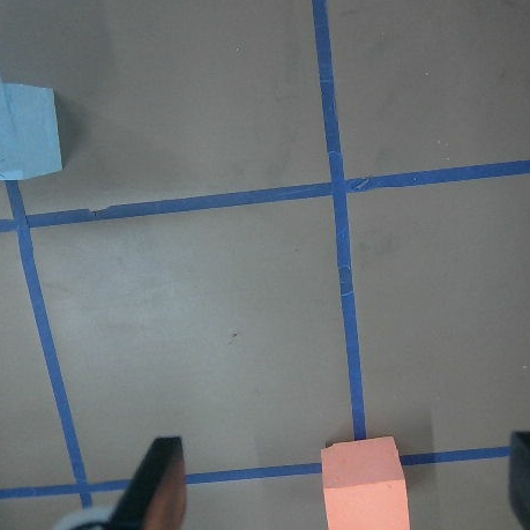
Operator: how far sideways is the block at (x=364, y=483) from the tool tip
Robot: Roughly 3.2 centimetres right.
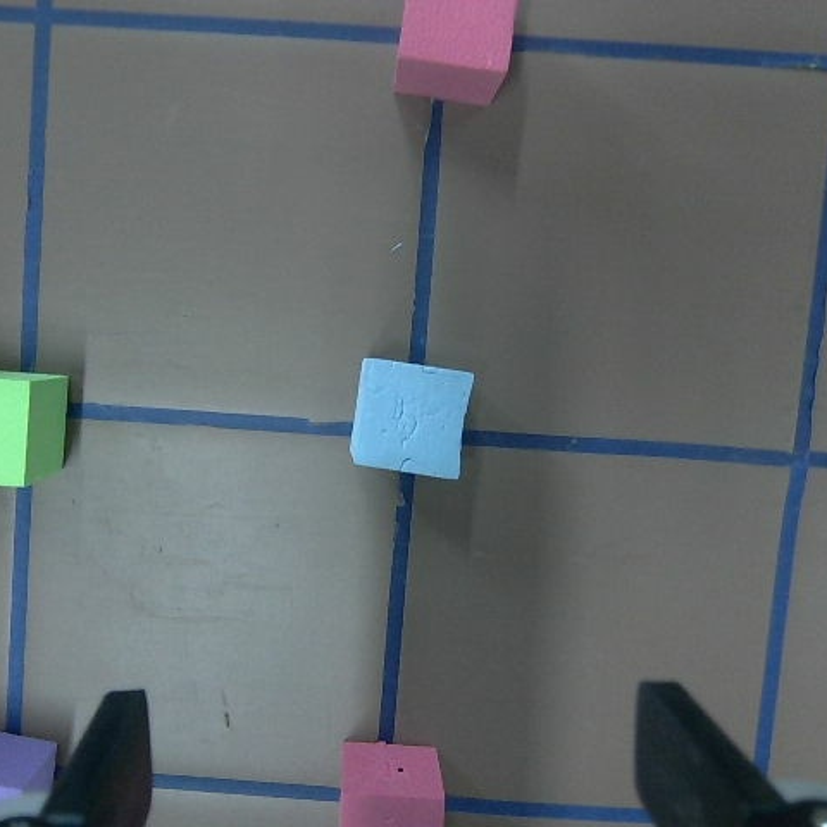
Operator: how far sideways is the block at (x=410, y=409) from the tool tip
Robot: Roughly 3.2 centimetres right.
